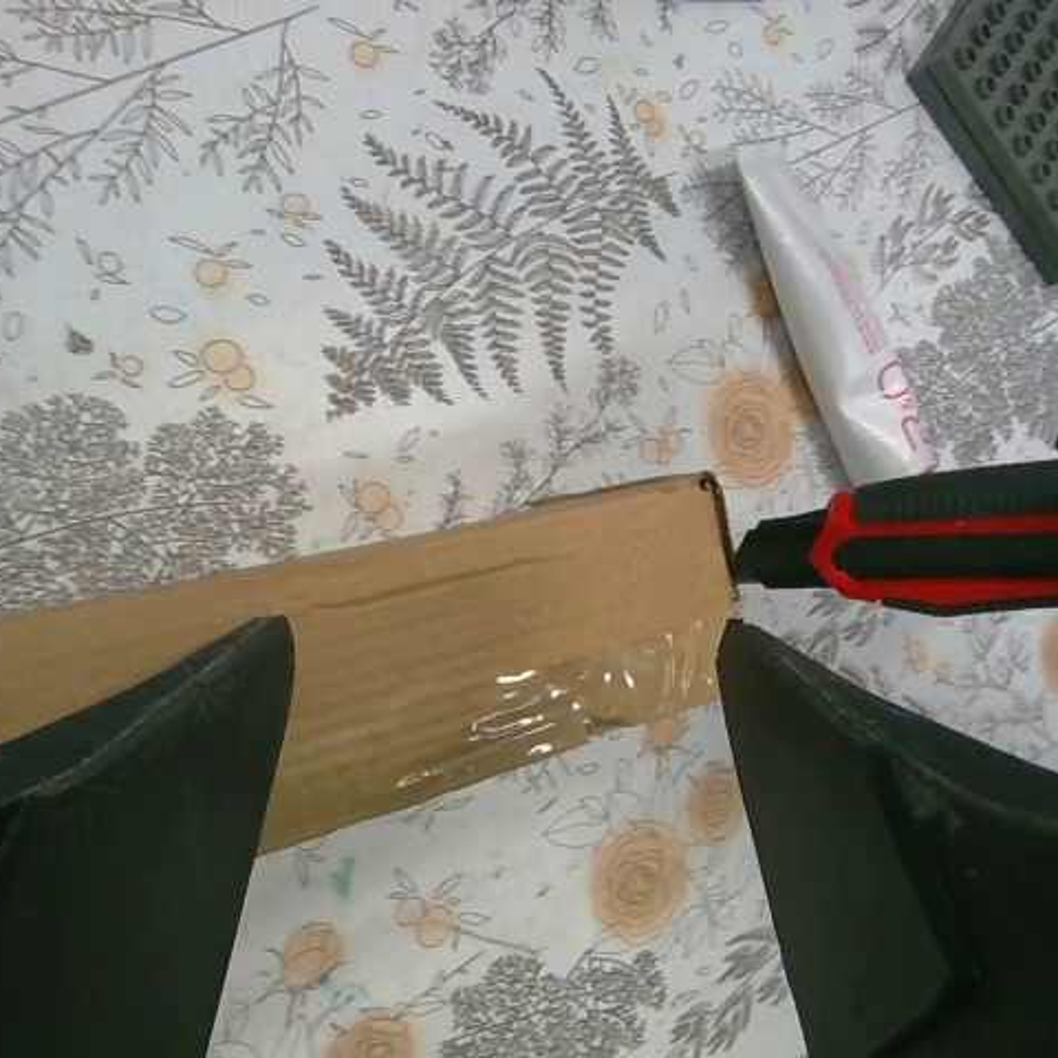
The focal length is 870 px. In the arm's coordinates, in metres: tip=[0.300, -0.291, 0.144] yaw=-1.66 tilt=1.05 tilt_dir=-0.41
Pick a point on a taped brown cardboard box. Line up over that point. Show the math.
Taped brown cardboard box: at (400, 618)
Spot straight below the gripper: (442, 637)
Gap right in the image ≈ -0.009 m
Gap up in the image ≈ 0.004 m
Image right, in the arm's axes = (cos(yaw), sin(yaw)) = (cos(-1.66), sin(-1.66)) = (-0.089, -0.996)
Image up, in the arm's axes = (-sin(yaw), cos(yaw)) = (0.996, -0.089)
Move = gap right × image right + gap up × image up = -0.009 × (-0.089, -0.996) + 0.004 × (0.996, -0.089) = (0.005, 0.009) m
Goal = tip + move = (0.300, -0.291) + (0.005, 0.009) = (0.305, -0.282) m
Distance to move = √(0.005² + 0.009²) = 0.010 m
Lined up before the move (within 0.02 m)? 0.010 < 0.02, so yes
